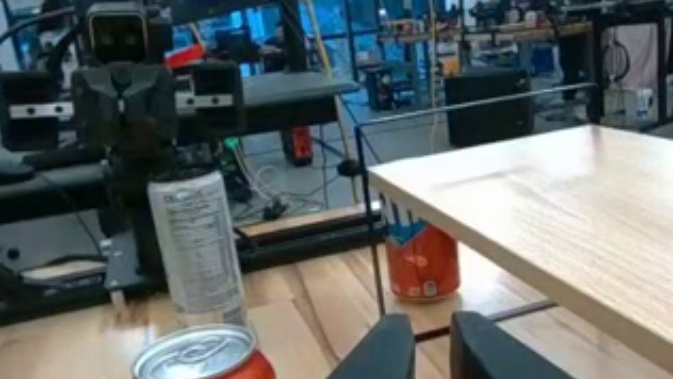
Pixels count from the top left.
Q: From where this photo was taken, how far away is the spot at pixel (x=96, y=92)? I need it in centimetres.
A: 52.3
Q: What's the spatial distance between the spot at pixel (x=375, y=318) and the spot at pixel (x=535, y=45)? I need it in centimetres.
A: 459.0
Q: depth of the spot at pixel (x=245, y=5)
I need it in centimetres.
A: 120.0
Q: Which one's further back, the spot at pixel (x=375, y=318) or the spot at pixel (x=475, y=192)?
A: spot at pixel (x=375, y=318)
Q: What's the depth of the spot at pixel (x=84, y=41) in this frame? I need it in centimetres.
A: 58.2
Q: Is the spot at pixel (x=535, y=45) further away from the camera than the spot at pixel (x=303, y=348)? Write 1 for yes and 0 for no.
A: 1
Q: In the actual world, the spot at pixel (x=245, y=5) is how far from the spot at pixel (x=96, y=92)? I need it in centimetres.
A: 71.8
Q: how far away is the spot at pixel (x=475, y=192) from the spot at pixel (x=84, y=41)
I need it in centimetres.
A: 36.0
